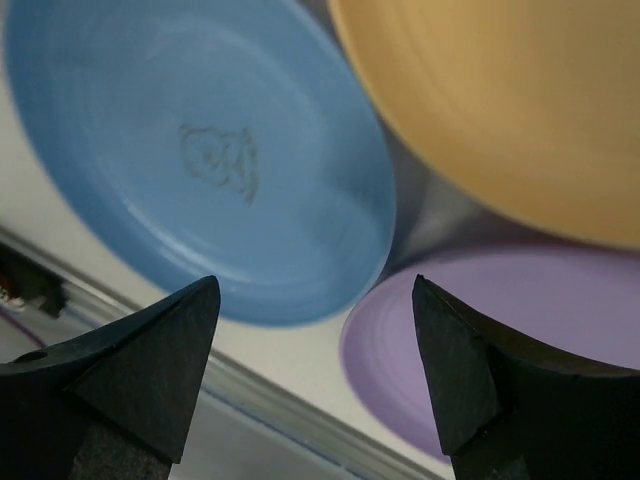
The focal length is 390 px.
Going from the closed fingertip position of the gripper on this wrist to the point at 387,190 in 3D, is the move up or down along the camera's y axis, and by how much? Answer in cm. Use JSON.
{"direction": "up", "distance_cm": 3.7}

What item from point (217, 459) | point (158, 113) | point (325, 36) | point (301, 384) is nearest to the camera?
point (325, 36)

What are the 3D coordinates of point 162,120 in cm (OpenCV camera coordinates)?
(-8.3, -5.9, 19.5)

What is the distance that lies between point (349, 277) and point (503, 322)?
0.270 ft

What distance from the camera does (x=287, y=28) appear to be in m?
0.147

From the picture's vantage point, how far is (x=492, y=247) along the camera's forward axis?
0.547 feet

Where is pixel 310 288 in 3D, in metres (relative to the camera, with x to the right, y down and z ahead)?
(-0.010, 0.028, 0.219)

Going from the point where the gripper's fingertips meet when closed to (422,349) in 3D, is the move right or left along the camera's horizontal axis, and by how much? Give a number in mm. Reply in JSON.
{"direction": "right", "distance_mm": 37}

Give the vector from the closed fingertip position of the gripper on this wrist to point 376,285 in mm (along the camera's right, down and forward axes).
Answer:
(28, 4, 37)

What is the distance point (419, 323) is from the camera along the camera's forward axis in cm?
13.8

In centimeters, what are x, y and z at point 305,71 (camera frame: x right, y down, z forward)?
(-0.9, -6.6, 15.5)

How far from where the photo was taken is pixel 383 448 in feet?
1.114

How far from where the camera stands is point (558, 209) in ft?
0.440

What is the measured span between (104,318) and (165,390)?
1.035 ft

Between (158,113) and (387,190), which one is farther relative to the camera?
(158,113)

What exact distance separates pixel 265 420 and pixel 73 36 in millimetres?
346

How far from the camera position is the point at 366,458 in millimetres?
356

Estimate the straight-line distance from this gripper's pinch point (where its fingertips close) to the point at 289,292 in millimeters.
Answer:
82

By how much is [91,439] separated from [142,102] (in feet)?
0.547

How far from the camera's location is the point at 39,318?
42.7 cm

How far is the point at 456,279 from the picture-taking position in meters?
0.194

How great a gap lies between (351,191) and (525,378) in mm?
122

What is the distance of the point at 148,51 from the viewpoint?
173 millimetres

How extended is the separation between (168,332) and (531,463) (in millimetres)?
87

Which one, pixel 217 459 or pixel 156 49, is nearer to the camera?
pixel 156 49

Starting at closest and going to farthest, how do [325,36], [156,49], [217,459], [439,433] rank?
[439,433] < [325,36] < [156,49] < [217,459]

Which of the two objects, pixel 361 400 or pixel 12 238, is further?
pixel 12 238
